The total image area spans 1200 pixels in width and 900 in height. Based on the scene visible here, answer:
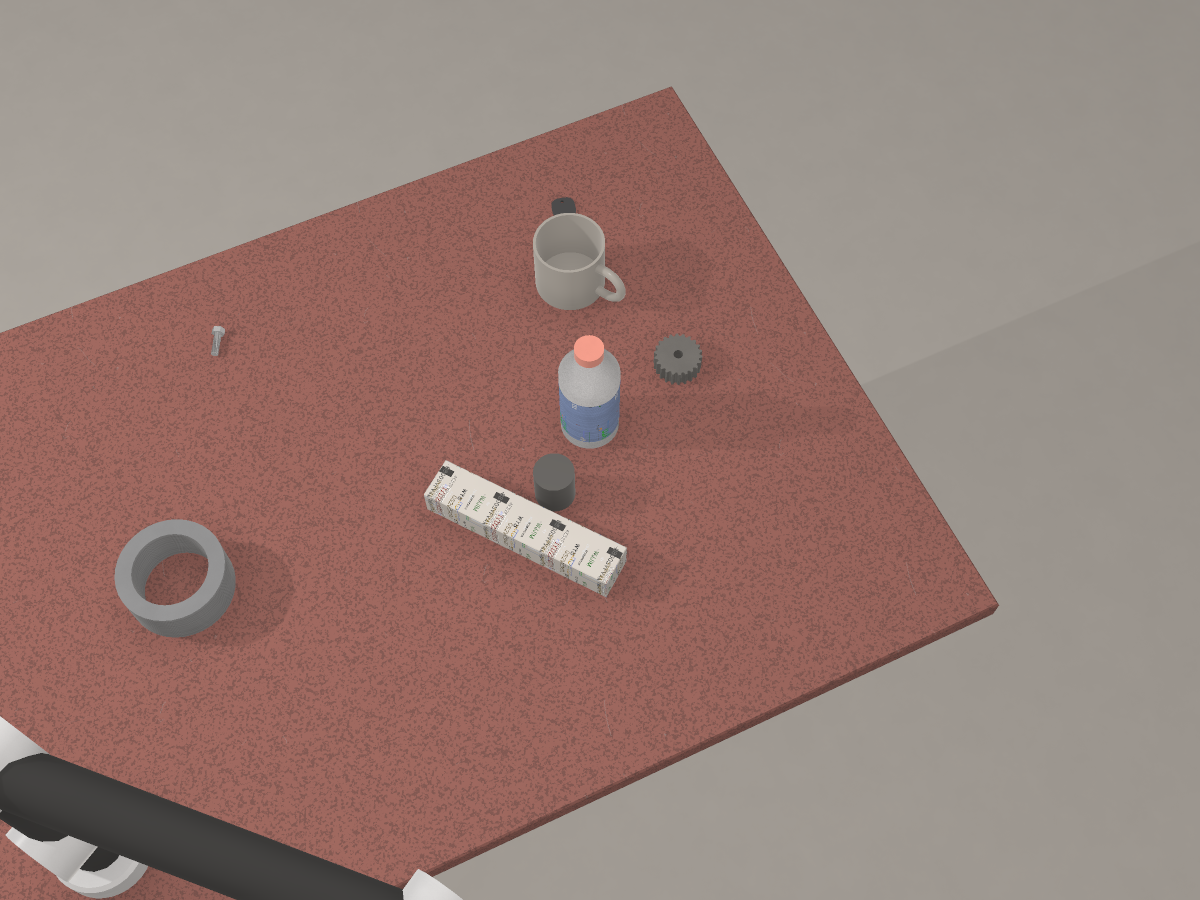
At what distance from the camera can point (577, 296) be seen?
1.59 m

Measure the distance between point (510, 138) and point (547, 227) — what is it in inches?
40.68

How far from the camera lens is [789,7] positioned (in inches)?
106.62

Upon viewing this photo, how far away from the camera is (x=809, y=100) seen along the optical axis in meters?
2.61

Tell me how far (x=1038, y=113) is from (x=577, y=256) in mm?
1314

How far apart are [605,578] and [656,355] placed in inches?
10.85

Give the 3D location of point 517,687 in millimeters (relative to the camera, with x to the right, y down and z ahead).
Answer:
(-82, 235, 1416)

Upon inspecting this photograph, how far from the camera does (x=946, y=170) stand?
253.5 cm

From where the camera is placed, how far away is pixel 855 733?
6.813 feet

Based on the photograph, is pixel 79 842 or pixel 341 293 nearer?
pixel 79 842

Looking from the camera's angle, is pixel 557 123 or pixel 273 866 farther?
pixel 557 123

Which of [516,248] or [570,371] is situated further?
[516,248]

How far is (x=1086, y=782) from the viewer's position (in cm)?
204.5

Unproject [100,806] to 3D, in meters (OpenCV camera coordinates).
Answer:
(-0.384, 0.274, 1.102)

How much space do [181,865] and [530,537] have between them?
487 mm

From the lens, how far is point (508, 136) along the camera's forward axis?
2.57m

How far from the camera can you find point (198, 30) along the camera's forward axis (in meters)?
2.68
